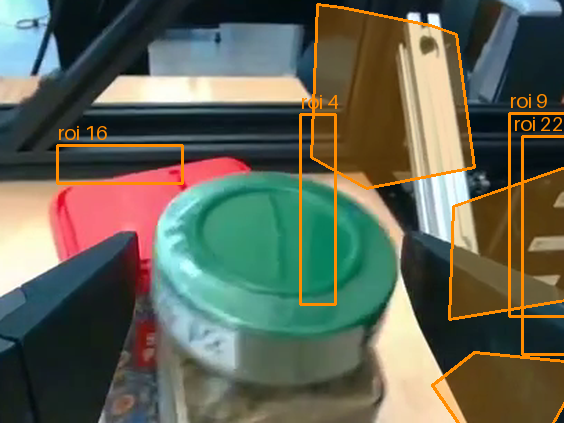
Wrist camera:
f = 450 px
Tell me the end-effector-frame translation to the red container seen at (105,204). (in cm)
It's 4.6 cm left, 0.4 cm up and 2.4 cm forward.
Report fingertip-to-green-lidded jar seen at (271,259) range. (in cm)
3.1 cm away.
